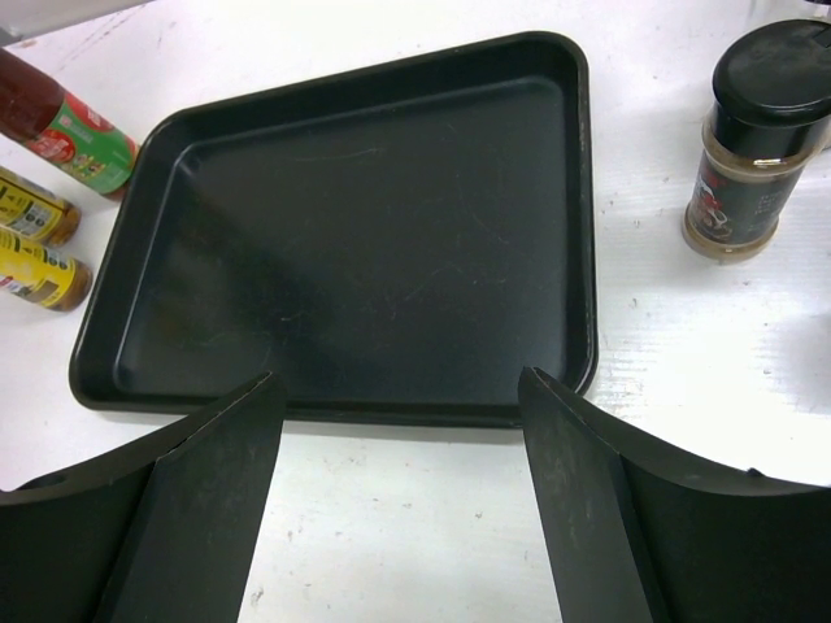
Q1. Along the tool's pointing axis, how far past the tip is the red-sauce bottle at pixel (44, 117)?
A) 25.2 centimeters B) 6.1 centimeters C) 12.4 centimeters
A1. A)

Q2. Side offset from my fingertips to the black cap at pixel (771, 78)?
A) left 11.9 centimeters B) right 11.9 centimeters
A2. B)

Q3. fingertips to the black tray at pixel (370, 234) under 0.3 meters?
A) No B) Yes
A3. B)

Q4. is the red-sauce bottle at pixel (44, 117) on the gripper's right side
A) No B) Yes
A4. A)

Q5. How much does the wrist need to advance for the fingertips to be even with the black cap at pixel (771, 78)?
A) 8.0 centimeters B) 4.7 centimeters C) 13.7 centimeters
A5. A)

